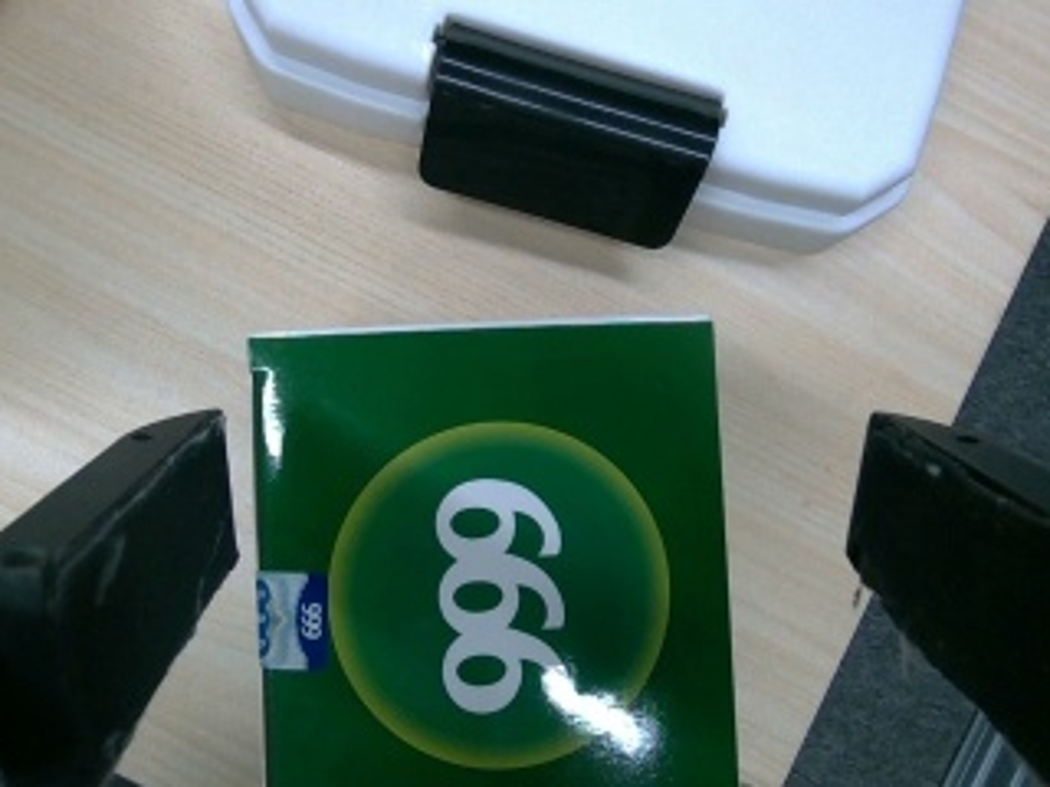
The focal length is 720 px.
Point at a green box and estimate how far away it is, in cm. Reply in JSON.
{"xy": [497, 608], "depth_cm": 11.3}
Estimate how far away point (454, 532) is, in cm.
11.3
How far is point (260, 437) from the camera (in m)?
0.113
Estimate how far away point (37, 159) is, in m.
0.188
